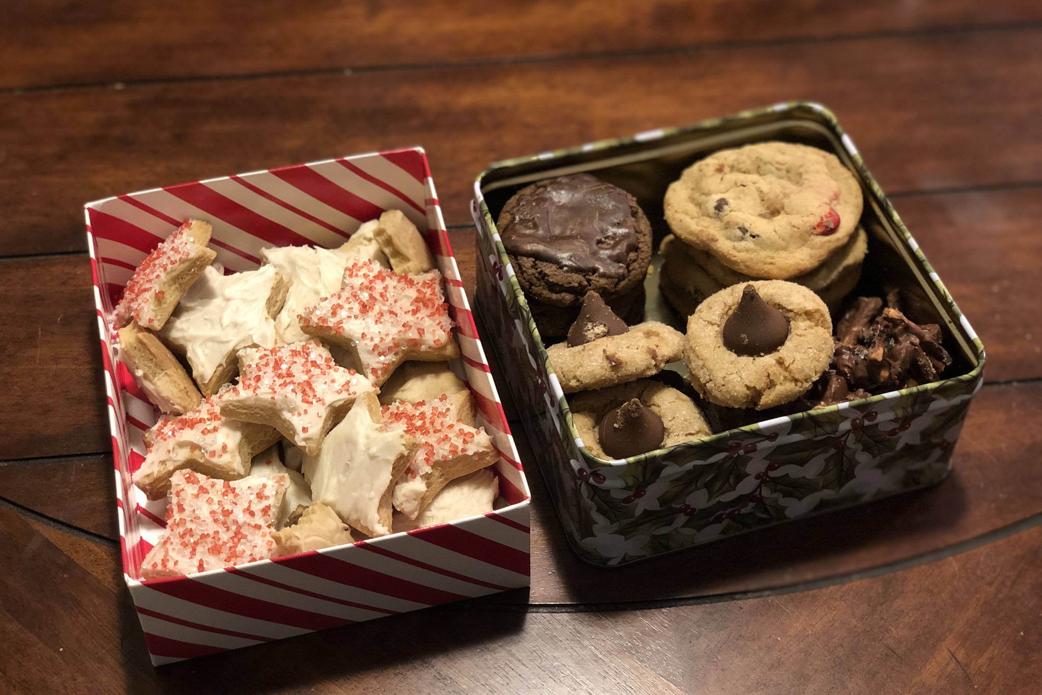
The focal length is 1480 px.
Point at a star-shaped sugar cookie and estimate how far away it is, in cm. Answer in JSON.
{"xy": [293, 391], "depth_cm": 62.4}
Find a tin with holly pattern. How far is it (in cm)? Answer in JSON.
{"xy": [739, 453], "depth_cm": 61.4}
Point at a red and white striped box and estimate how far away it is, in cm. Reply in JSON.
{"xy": [331, 569], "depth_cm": 58.9}
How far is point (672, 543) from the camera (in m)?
0.656
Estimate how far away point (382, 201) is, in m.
0.711
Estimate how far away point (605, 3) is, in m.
0.887
